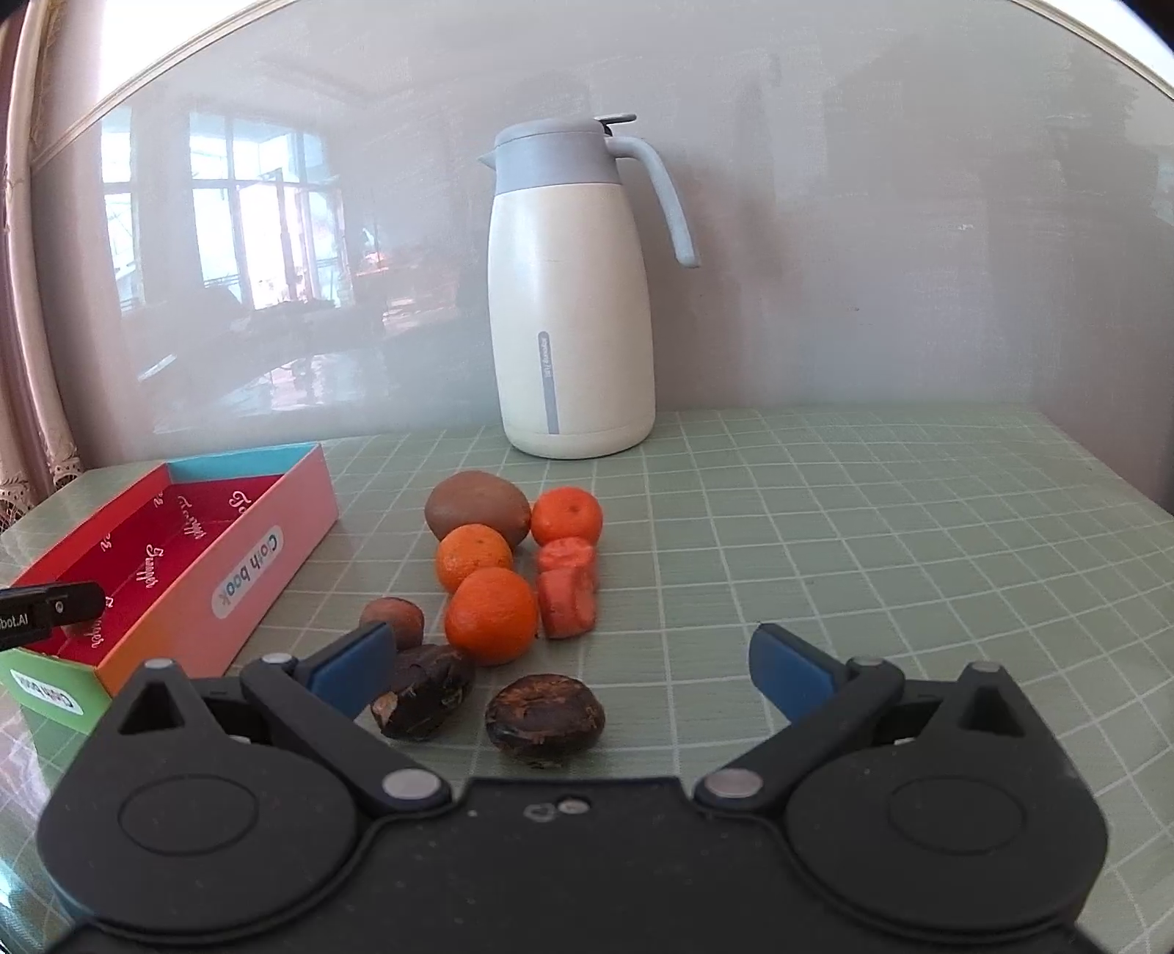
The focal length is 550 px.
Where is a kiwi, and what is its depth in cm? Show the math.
Pixel: (476, 511)
Endpoints: (426, 501), (530, 514)
Span in the image = sqrt((530 - 426)^2 + (514 - 501)^2) = 105 px
Real span: about 5.9 cm
Depth = focal length * real span / span in the image = 550 * 5.9 / 105 = 30.9 cm
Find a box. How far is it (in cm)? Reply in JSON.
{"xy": [249, 573], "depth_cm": 25.5}
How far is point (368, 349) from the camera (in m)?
0.531
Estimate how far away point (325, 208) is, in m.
0.467
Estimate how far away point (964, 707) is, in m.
0.064
